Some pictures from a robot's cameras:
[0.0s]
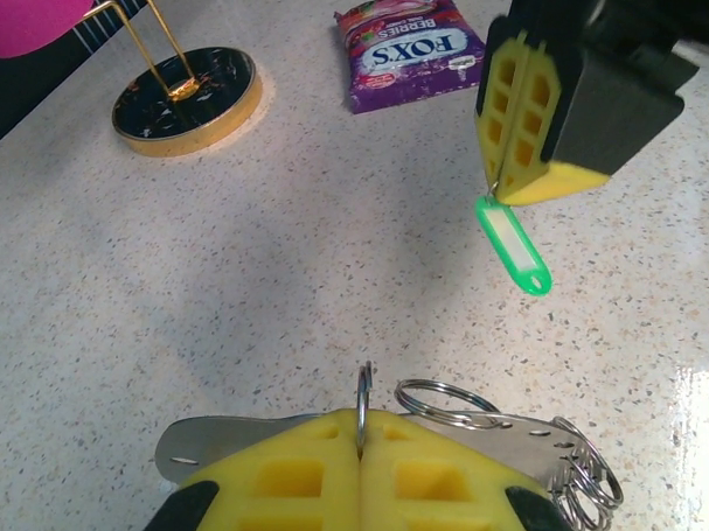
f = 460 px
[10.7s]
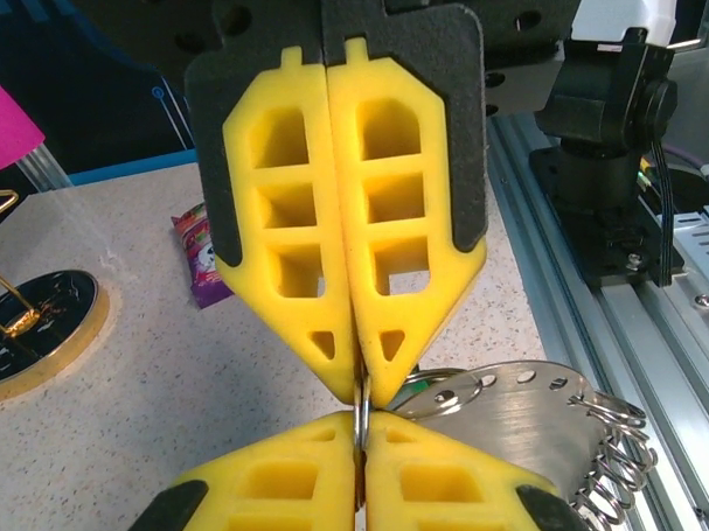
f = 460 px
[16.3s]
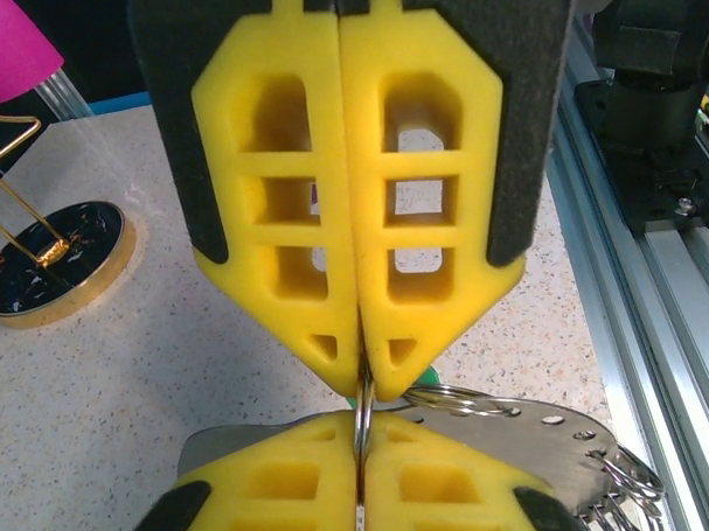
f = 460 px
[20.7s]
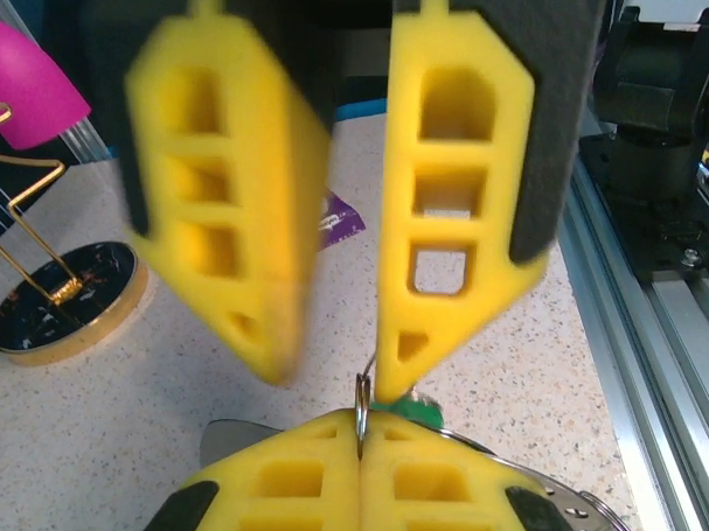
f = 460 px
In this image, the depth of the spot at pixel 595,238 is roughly 37.6 centimetres.
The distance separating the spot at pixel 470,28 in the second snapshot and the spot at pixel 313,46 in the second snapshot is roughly 2.6 centimetres.
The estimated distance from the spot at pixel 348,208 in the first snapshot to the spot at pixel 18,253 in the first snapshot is 30.0 centimetres.
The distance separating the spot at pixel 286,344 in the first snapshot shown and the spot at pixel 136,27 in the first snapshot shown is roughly 55.9 centimetres.
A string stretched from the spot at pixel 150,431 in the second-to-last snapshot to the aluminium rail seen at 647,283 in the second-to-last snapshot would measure 35.7 centimetres.
